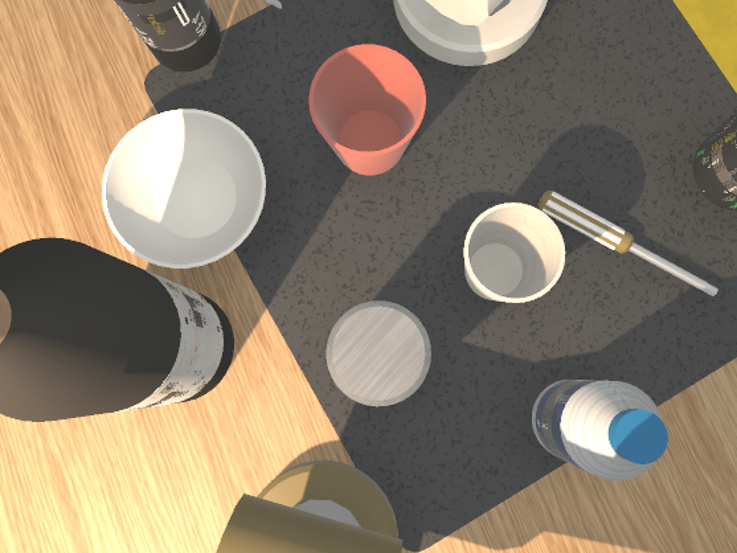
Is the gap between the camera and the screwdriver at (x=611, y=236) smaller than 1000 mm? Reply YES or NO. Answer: YES
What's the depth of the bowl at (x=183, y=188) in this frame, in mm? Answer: 601 mm or so.
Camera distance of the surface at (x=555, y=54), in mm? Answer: Its depth is about 614 mm.
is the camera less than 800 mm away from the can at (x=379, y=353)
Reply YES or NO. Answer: YES
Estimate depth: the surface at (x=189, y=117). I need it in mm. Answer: Roughly 579 mm.
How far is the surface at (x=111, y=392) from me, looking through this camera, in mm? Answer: Roughly 360 mm from the viewpoint.
